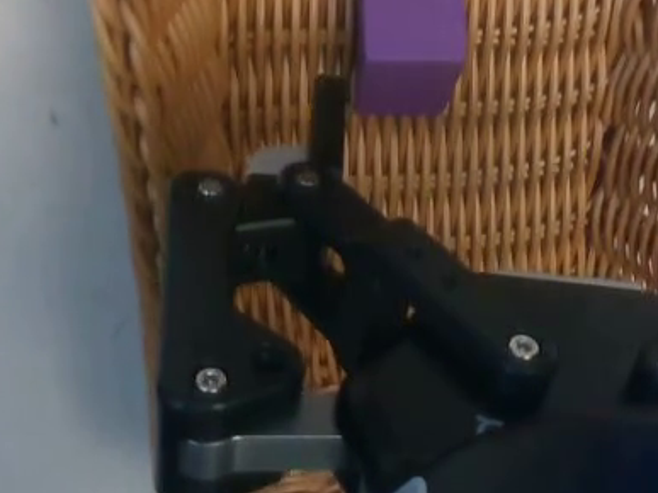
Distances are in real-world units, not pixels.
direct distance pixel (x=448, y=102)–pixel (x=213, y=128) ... 77 mm
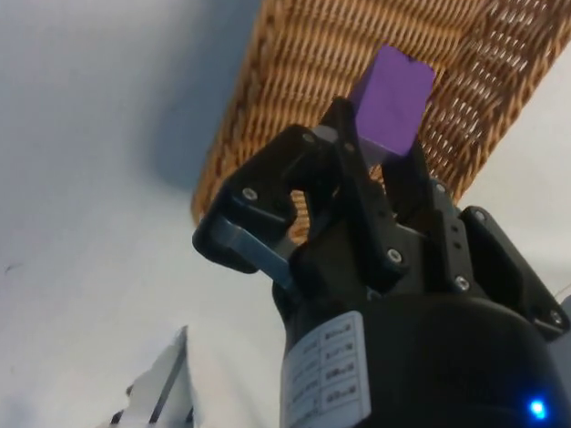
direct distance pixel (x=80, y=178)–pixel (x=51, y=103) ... 59 mm
